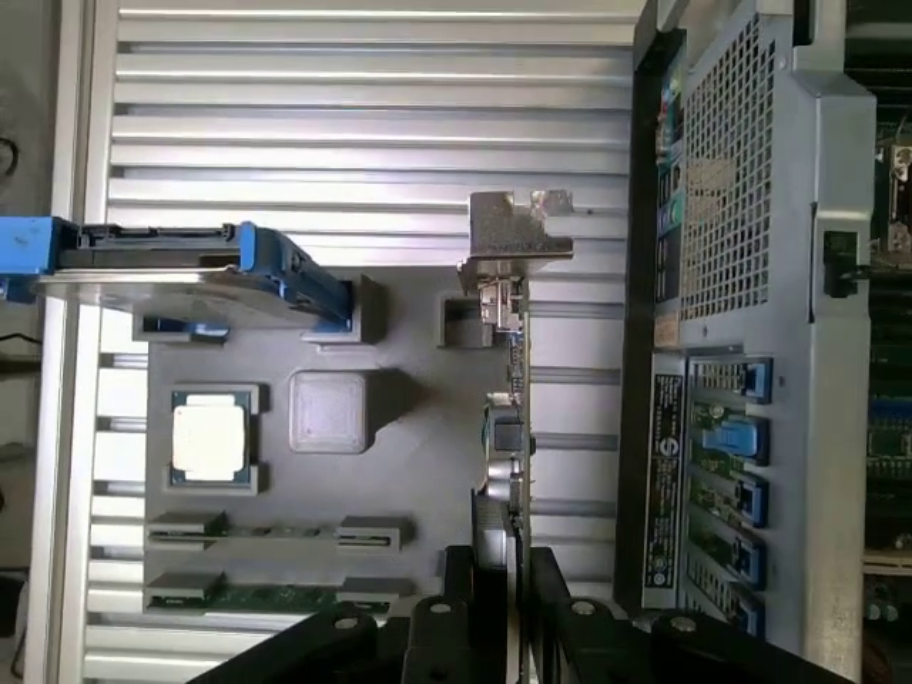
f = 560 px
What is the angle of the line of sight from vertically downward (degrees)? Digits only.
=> 4
